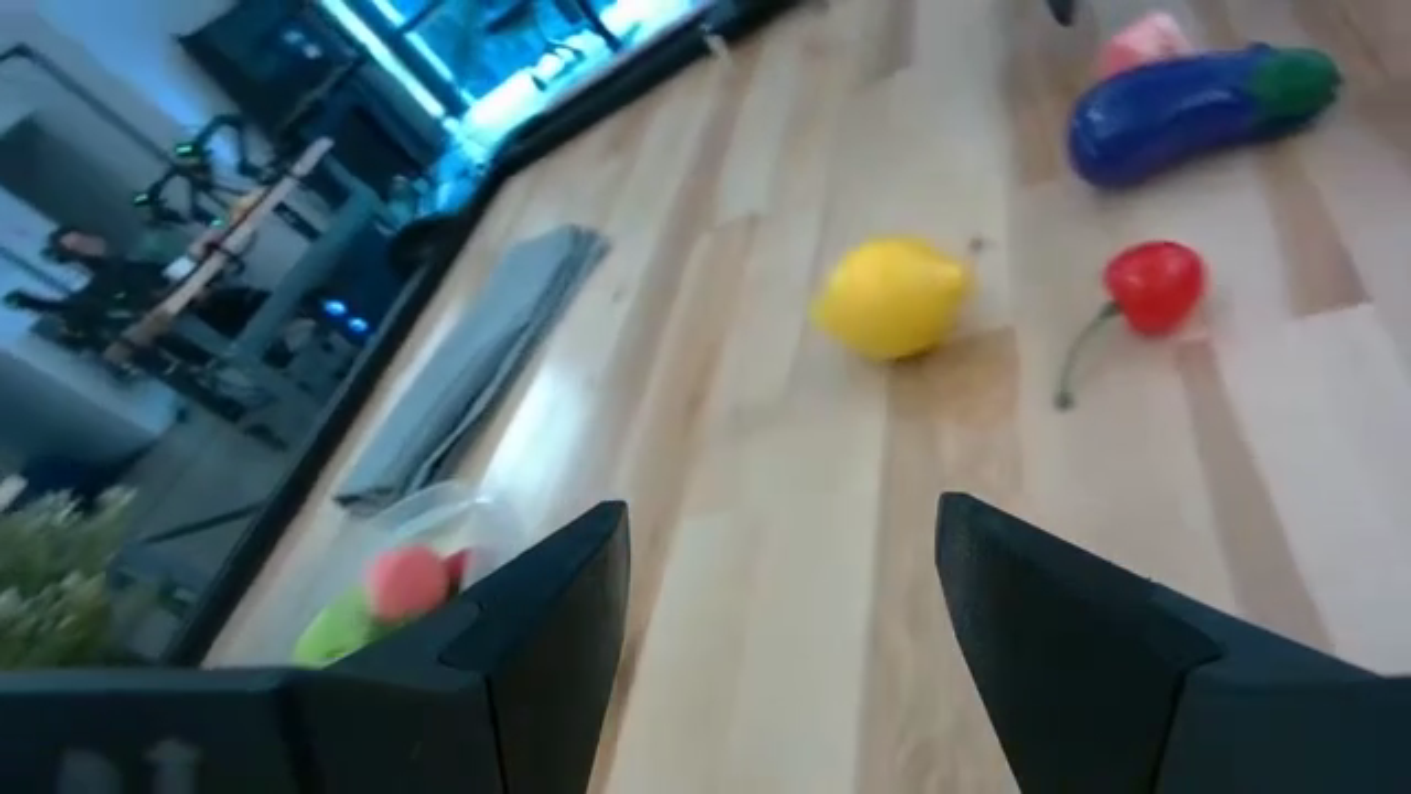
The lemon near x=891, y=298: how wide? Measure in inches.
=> 1.8 in
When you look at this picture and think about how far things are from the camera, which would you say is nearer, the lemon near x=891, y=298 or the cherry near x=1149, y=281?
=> the cherry
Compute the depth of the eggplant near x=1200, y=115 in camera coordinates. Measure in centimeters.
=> 23.2 cm
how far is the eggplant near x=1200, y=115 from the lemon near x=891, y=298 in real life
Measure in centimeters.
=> 11.5 cm
